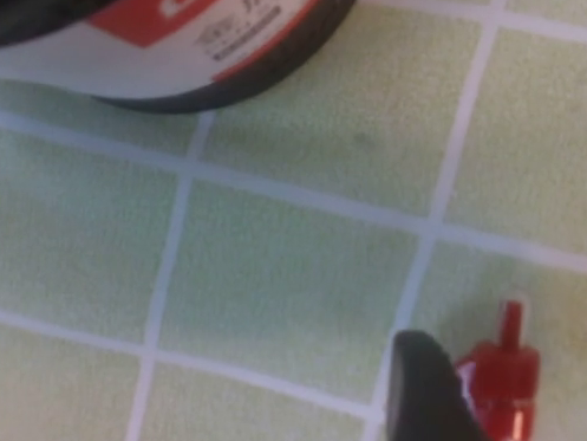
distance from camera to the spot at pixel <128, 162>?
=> approximately 0.149m
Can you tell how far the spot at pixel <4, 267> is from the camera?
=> approximately 0.156m
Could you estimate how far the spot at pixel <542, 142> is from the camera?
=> approximately 0.137m
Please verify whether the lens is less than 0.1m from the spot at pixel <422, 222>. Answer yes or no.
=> no
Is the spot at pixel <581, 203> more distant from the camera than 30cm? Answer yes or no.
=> no
